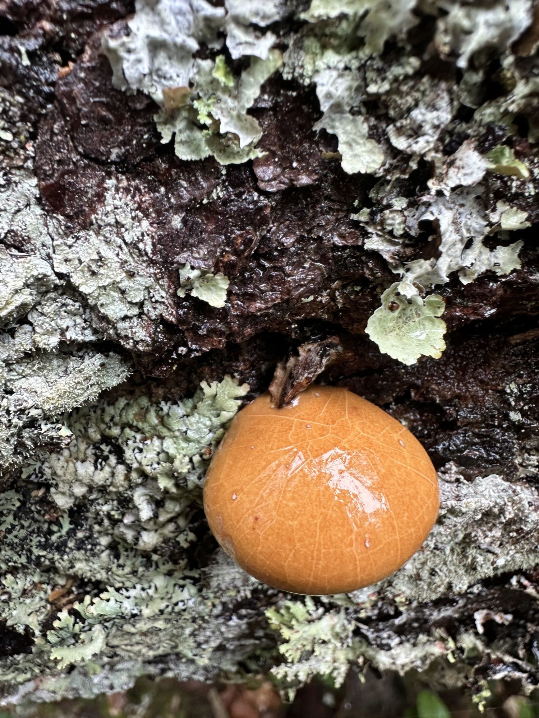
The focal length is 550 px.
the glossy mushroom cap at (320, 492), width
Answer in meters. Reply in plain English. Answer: The glossy mushroom cap at (320, 492) has a width of 0.036 m.
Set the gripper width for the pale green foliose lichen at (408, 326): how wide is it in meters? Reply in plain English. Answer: The real width of the pale green foliose lichen at (408, 326) is roughly 0.011 m.
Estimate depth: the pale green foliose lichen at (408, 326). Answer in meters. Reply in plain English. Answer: From where the picture was taken, the pale green foliose lichen at (408, 326) is about 0.084 m away.
